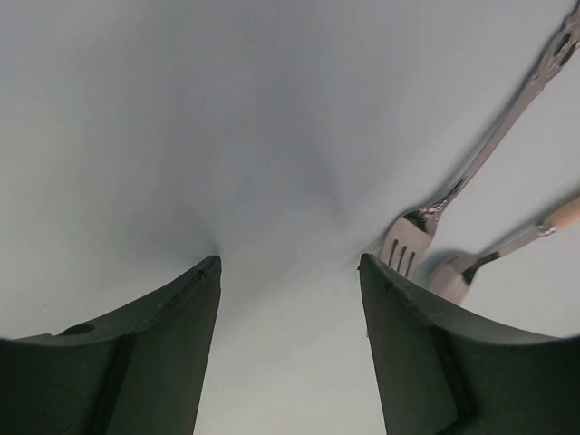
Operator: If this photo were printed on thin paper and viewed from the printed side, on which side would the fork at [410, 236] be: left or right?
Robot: right
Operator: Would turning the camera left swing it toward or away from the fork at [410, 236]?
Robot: away from
